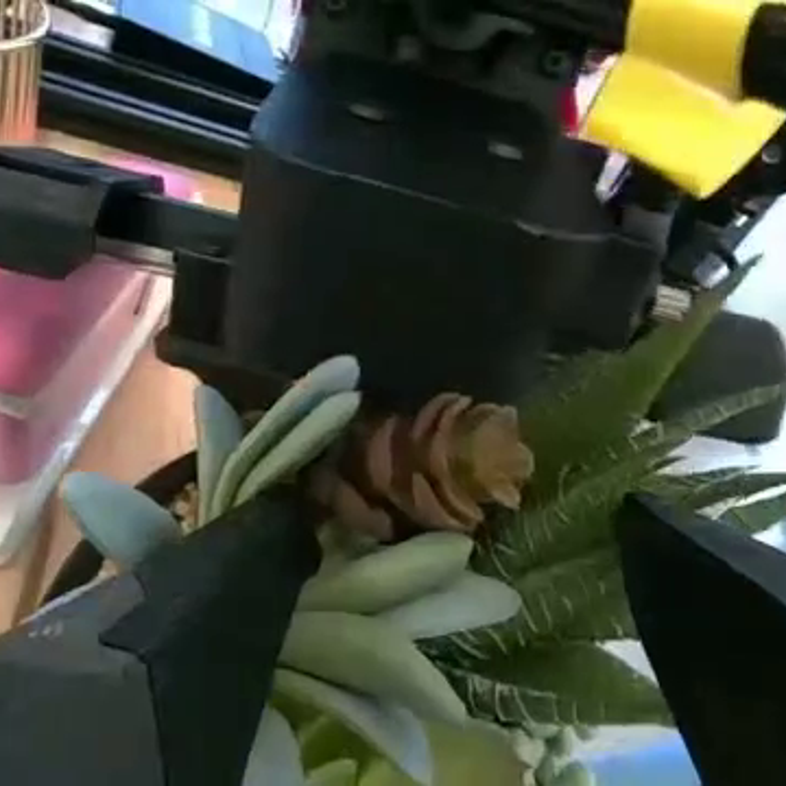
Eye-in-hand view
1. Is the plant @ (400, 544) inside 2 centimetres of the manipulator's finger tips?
yes
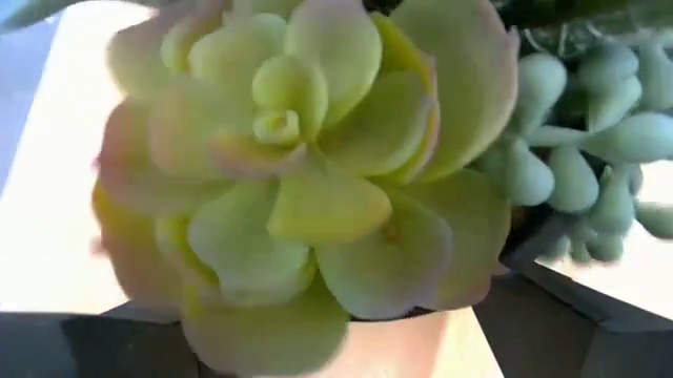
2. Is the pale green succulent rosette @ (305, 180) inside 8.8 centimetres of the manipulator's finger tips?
yes
